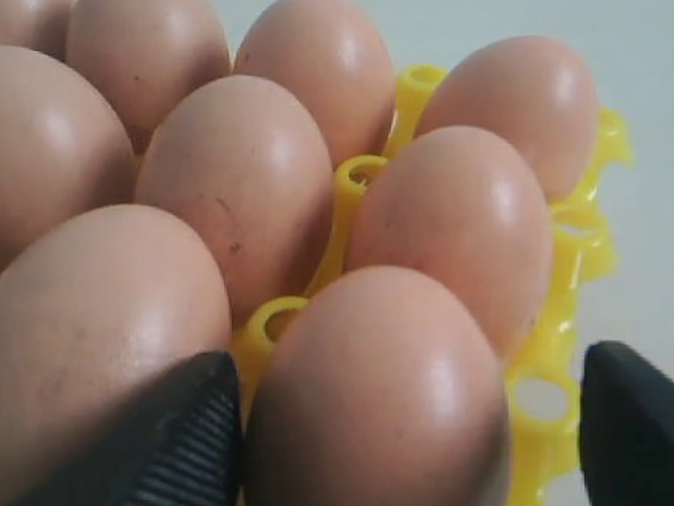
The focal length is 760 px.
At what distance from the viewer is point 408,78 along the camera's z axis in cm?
19.2

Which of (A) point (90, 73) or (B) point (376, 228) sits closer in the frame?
(B) point (376, 228)

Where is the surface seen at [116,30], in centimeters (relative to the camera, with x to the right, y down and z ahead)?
(-5.4, -5.5, 18.9)

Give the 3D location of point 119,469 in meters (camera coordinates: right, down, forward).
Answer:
(-0.023, 0.023, 0.087)

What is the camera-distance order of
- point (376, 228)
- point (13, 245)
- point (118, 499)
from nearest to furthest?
point (118, 499), point (376, 228), point (13, 245)

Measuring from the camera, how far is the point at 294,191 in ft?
0.497

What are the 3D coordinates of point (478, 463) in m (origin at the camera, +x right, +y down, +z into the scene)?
(0.019, 0.028, 0.104)

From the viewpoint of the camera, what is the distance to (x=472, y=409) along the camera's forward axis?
0.104 meters

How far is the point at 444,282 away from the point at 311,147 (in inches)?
1.82

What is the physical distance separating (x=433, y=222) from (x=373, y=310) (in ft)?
0.083

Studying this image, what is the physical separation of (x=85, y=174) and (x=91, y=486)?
9.8 centimetres

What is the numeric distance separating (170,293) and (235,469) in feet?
0.094

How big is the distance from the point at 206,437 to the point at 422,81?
119 mm

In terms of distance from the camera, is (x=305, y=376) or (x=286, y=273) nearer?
(x=305, y=376)

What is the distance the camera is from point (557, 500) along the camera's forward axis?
0.178m

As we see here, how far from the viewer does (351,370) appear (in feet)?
0.342

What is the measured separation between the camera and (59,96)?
0.168 metres

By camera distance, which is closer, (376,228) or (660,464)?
(660,464)

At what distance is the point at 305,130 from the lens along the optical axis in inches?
6.14

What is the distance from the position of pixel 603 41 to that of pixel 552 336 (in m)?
0.202

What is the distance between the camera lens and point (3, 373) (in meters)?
0.110

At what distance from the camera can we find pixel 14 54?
17.0 centimetres

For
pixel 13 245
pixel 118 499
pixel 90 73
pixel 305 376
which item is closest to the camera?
pixel 118 499
